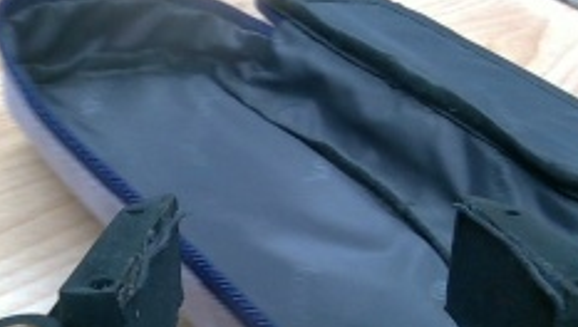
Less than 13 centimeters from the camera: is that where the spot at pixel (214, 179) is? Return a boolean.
False
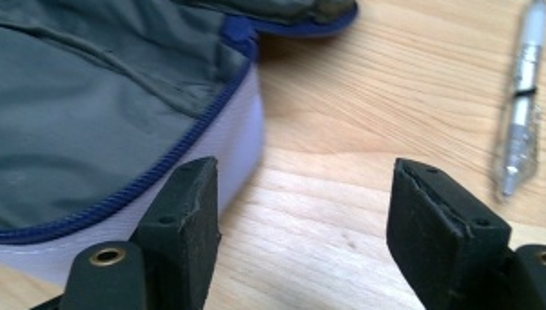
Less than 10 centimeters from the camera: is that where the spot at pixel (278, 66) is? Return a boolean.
False
